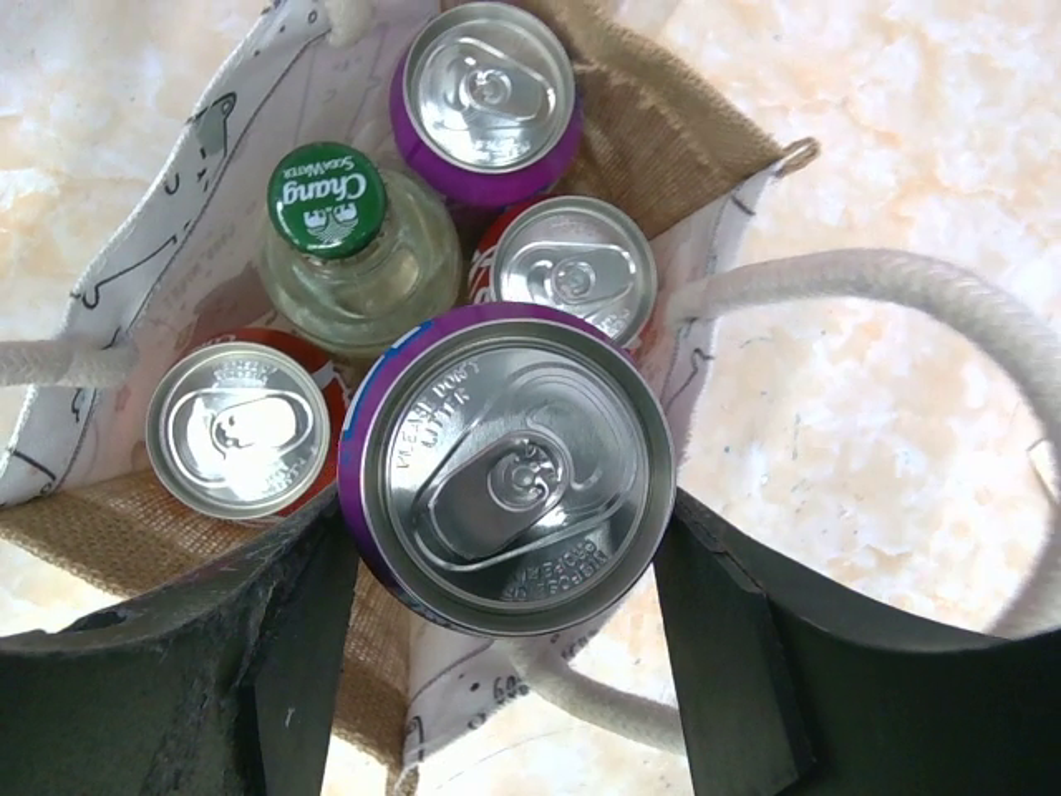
[request] Could you figure out which of the green cap at (325, 189) and the canvas bag at (668, 153) is farther away?
[reply] The canvas bag, I'd say.
[request] Nearer to camera: the purple can at (484, 106), or the beverage at (506, 451)?
[reply] The beverage, by the look of it.
[request] Can you estimate how wide the beverage at (506, 451) actually is, in cm?
[reply] The beverage at (506, 451): about 6.0 cm.
[request] how wide the green cap at (325, 189) is, in cm?
[reply] Close to 2.6 cm.
[request] What's the distance between the green cap at (325, 189) and the beverage at (506, 451), in cm?
[reply] Close to 7.7 cm.
